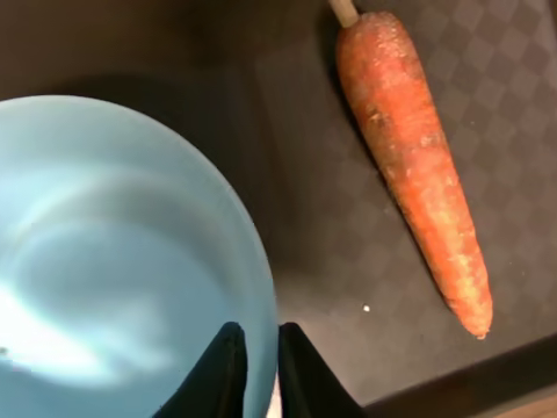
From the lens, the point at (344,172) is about 6.2 inches away.
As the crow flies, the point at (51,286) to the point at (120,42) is 3.7 inches.
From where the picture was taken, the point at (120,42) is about 5.6 inches away.
